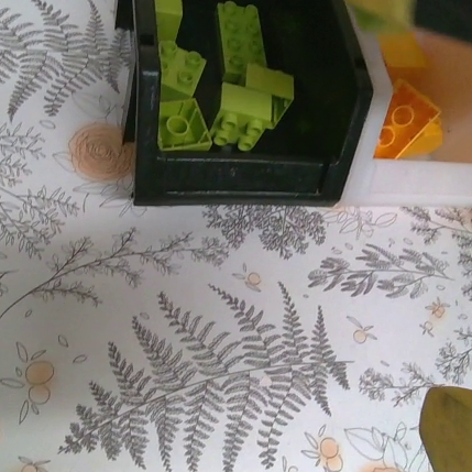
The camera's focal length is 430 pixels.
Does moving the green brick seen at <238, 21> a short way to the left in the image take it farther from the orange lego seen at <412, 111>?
yes
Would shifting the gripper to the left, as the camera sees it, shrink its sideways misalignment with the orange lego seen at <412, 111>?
no
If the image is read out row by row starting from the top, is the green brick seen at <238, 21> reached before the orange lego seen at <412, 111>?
yes
